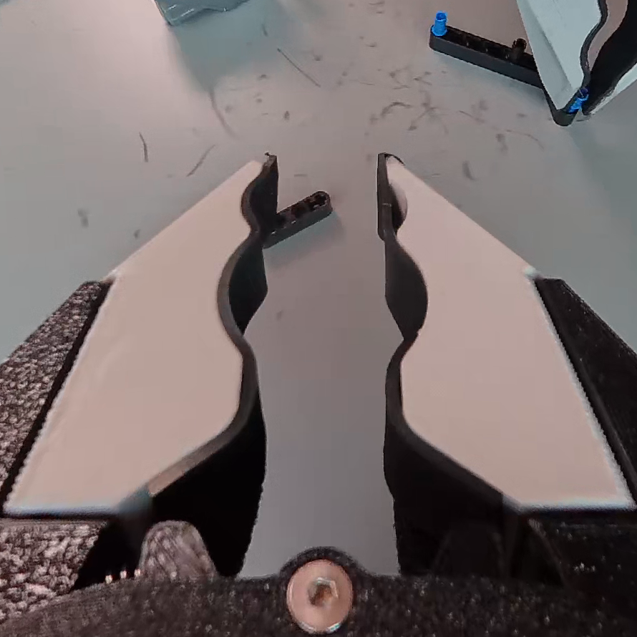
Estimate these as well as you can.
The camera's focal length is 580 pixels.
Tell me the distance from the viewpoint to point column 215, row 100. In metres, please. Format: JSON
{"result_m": 0.225}
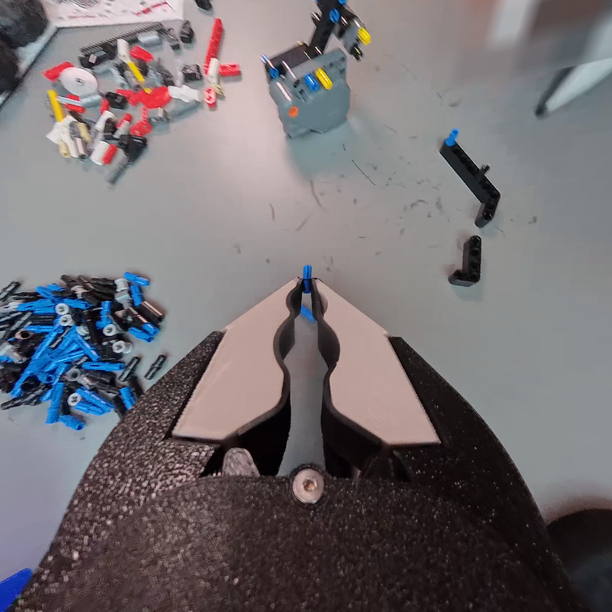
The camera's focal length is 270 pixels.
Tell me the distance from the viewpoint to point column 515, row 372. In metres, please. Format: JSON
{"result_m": 0.155}
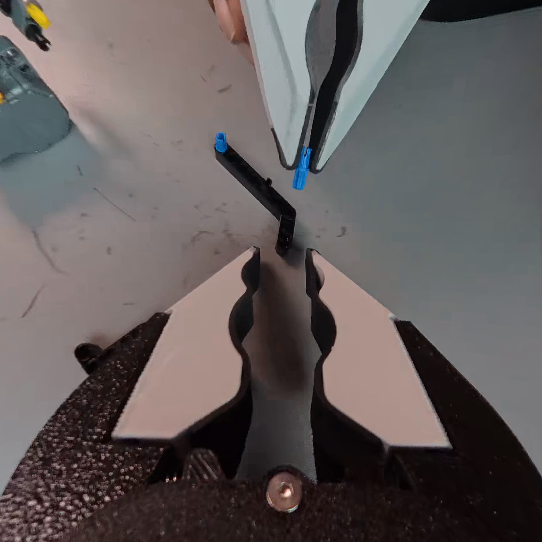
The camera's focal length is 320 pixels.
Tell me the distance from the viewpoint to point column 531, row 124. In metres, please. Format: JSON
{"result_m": 0.194}
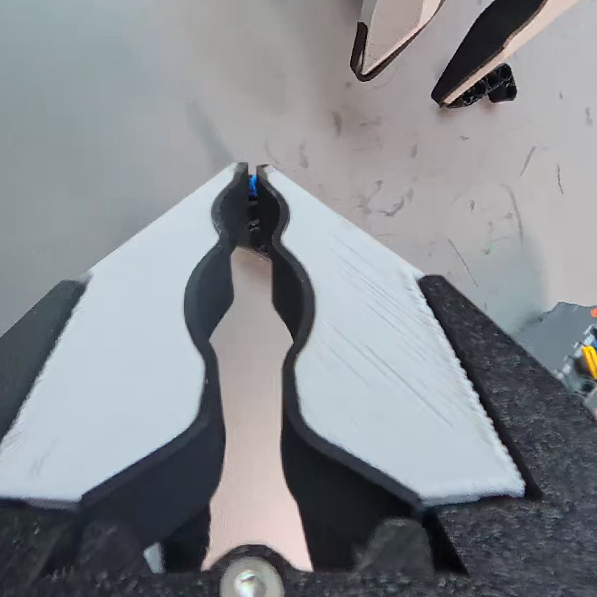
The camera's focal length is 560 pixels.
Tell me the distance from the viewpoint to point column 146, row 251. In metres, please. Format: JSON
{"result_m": 0.101}
